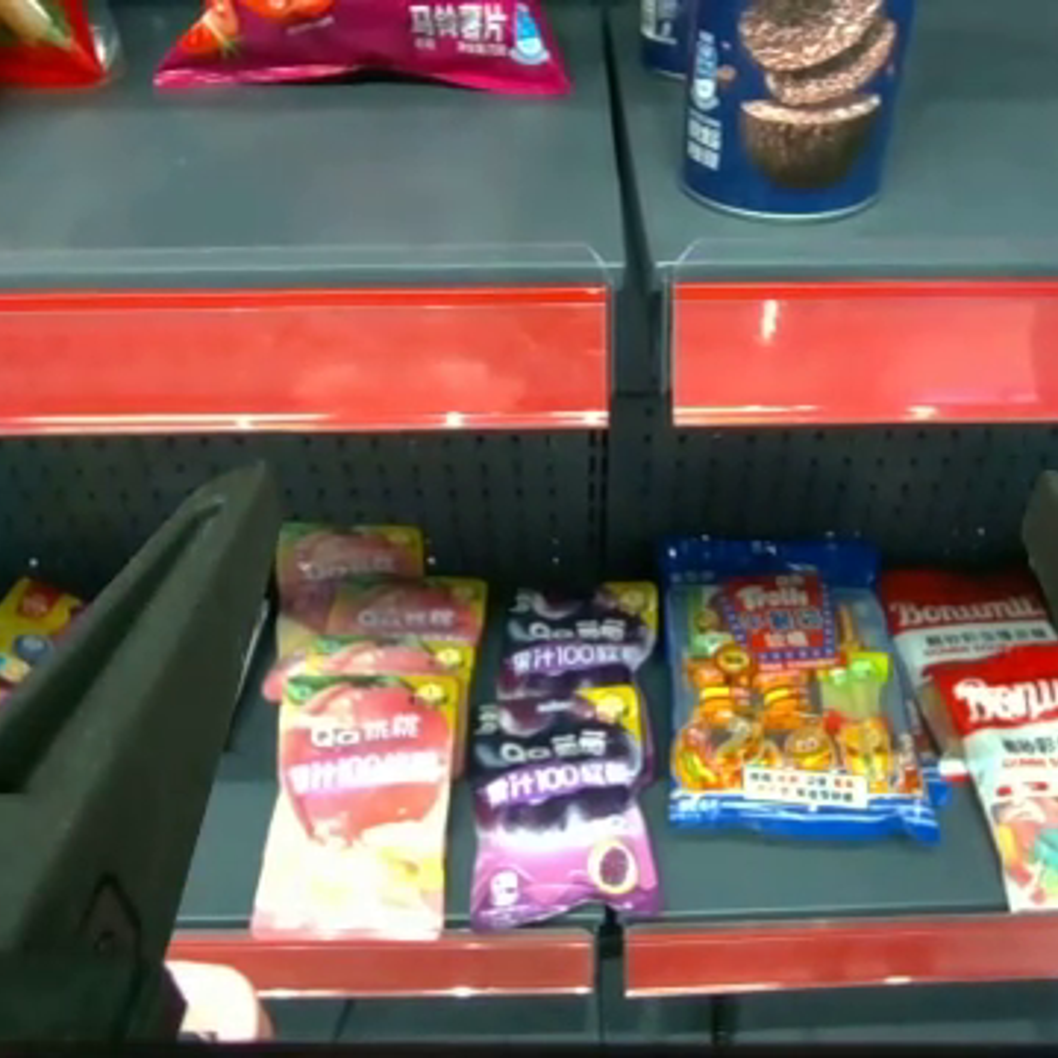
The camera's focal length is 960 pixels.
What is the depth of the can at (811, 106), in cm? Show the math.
Physical size ≈ 6.0 cm
Edges: (688, 96), (891, 113)
Size in pixels = √((891 − 688)² + (113 − 96)²) = 204 px
Depth = focal length × physical size ÷ size in pixels = 960 × 6.0 ÷ 204 = 28.2 cm
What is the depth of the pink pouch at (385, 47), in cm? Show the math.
Physical size ≈ 15.6 cm
Edges: (174, 47), (553, 47)
Size in pixels = 553 − 174 = 379 px
Depth = focal length × physical size ÷ size in pixels = 960 × 15.6 ÷ 379 = 39.5 cm
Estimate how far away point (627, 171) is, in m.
0.33
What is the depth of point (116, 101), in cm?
38.4
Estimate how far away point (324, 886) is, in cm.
55.9
